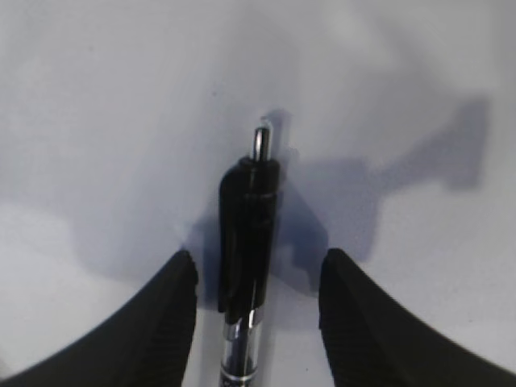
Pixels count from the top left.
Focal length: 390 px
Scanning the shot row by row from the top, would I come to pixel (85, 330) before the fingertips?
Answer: No.
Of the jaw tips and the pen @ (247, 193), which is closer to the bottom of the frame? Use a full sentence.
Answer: The jaw tips are nearer the bottom of the frame than the pen @ (247, 193).
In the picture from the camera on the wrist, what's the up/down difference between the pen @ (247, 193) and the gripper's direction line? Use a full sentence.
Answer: Looking through the wrist camera, the vertical separation between the gripper's forward line and the pen is 2.7 centimetres up.
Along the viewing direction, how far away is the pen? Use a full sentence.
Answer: As far as I can tell, the pen is 10.4 centimetres from the camera.
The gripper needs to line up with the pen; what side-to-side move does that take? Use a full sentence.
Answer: For the fingers to line up with the pen, the hand should shift 0.2 centimetres left.
